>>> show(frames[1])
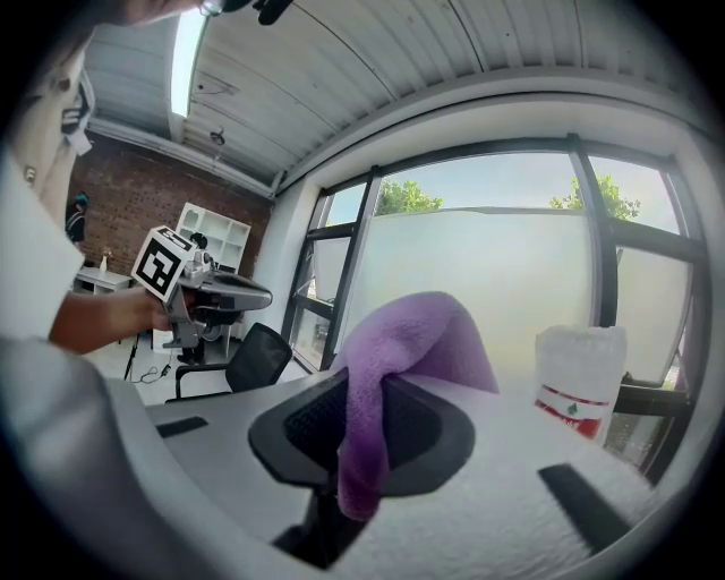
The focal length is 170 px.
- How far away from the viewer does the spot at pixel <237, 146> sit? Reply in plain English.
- It's roughly 1.71m from the lens.
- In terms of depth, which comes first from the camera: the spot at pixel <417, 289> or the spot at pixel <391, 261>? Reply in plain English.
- Should be the spot at pixel <417, 289>.
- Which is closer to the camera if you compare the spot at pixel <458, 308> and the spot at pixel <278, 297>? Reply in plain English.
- The spot at pixel <458, 308> sits closer.
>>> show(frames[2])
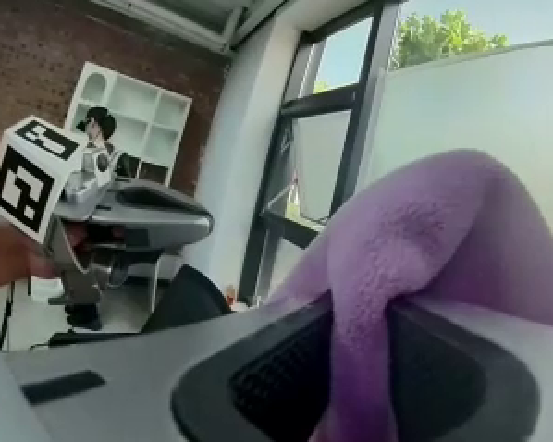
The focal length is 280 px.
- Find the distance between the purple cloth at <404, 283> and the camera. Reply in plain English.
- Depth: 0.09m.
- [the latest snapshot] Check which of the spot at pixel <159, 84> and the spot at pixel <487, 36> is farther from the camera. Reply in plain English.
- I think the spot at pixel <159, 84>.
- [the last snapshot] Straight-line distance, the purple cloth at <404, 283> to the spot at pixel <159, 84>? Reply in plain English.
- 3.20m
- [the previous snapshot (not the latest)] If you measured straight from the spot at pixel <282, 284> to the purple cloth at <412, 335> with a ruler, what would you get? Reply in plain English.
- Straight line: 2.18m.
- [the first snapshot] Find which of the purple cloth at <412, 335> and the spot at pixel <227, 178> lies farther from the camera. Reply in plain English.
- That would be the spot at pixel <227, 178>.
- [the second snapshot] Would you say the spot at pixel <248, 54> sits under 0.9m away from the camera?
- No.
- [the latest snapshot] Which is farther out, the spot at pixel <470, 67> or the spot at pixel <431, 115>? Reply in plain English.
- The spot at pixel <431, 115>, it's more distant.
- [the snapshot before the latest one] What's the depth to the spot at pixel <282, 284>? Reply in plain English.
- It's roughly 2.00m from the lens.
